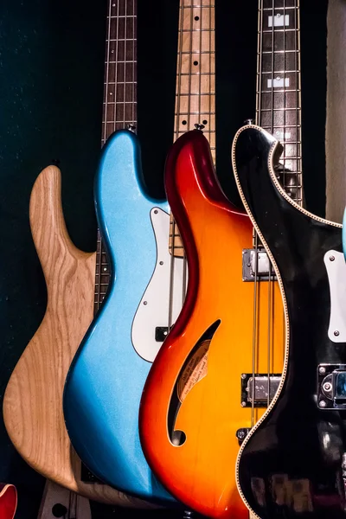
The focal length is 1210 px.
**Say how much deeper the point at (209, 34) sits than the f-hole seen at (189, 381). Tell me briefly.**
27 centimeters behind.

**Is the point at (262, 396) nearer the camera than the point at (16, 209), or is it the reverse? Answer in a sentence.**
The point at (262, 396) is closer.

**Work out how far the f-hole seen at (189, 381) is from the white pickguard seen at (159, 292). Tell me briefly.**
~17 centimeters

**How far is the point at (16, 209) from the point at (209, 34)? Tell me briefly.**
Somewhere around 40 centimeters.

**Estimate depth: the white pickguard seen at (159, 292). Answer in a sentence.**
It's 165 centimeters away.

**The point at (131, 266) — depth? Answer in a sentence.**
I'd say 166 centimeters.

